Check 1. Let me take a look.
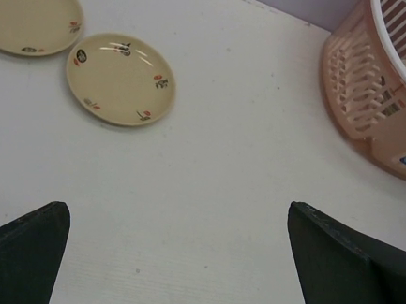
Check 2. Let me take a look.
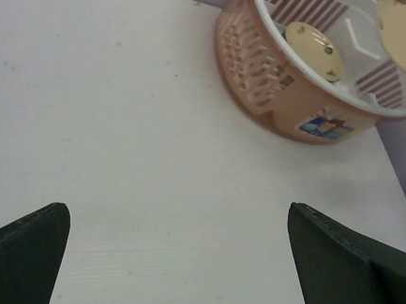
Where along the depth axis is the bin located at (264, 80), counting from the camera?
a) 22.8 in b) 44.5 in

a

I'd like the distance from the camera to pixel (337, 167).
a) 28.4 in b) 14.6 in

a

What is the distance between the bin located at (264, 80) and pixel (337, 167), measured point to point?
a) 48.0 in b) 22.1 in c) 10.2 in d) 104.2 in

c

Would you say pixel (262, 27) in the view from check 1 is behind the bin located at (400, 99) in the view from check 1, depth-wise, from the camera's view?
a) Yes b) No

a

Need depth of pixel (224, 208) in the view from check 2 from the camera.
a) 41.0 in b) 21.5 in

b

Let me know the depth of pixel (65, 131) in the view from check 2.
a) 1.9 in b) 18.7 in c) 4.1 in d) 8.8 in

b

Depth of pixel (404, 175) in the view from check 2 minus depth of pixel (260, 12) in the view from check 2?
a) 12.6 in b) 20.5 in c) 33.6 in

a

